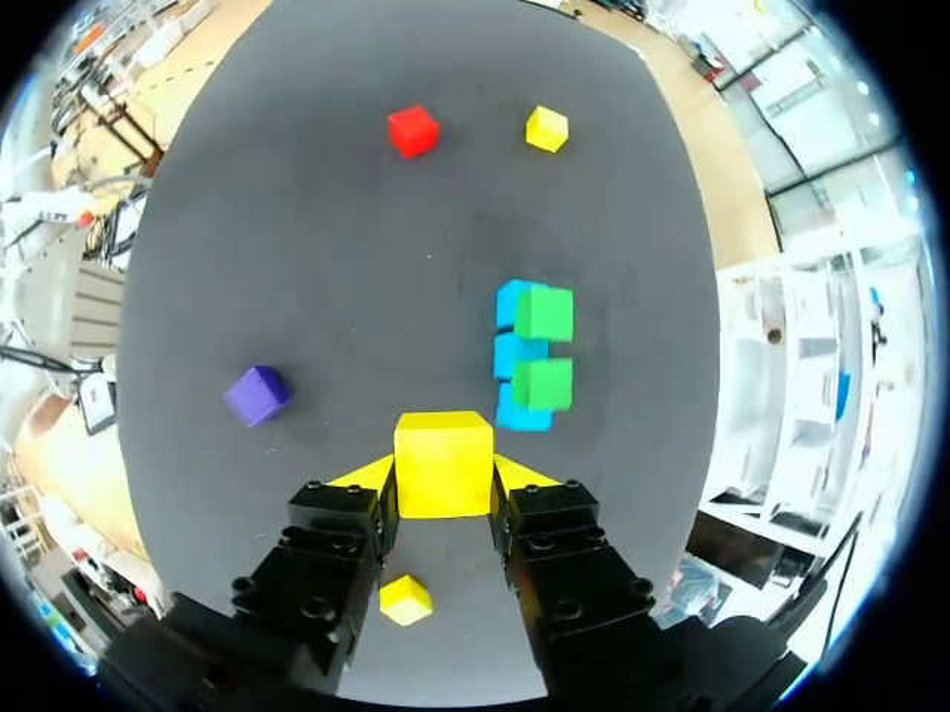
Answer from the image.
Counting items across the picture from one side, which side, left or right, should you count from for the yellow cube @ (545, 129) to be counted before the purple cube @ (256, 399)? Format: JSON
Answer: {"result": "right"}
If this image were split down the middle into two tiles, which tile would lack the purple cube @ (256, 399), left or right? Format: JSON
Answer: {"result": "right"}
